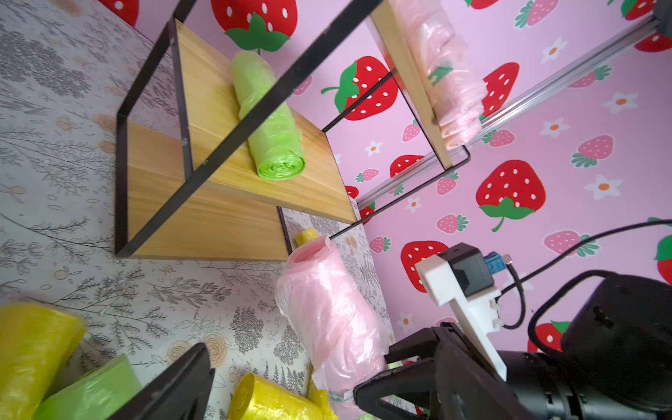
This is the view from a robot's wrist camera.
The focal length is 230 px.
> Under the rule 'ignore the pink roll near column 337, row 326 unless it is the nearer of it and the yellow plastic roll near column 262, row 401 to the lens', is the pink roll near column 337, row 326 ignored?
No.
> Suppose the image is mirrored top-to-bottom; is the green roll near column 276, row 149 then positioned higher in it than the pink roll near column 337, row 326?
No.
